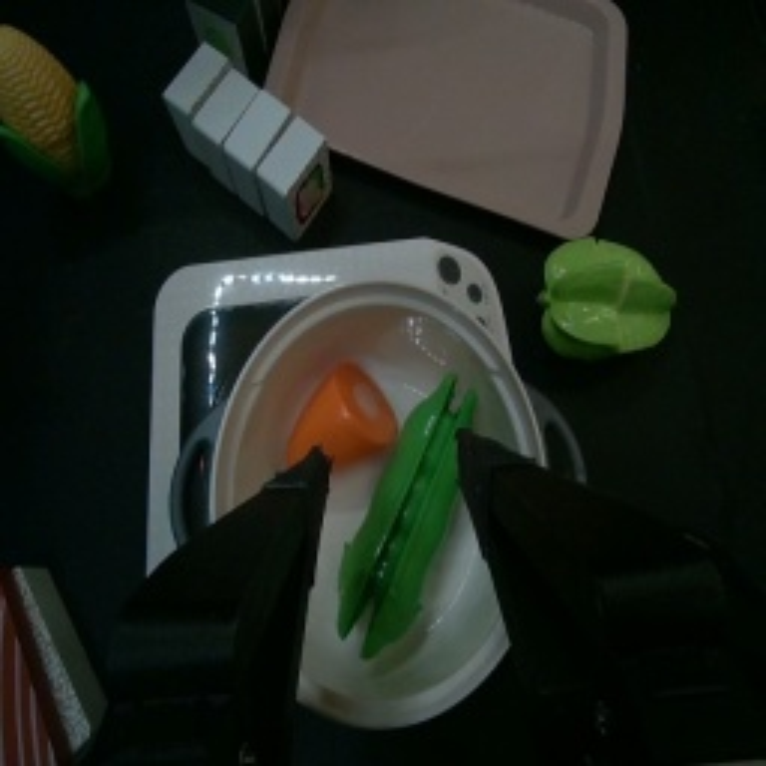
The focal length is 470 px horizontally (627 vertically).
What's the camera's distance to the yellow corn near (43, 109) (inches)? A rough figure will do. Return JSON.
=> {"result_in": 9}
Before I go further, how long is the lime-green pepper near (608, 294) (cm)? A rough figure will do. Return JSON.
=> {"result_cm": 7}
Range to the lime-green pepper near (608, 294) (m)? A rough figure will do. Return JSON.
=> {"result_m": 0.23}
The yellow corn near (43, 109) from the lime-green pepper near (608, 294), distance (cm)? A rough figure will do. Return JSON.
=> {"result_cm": 29}
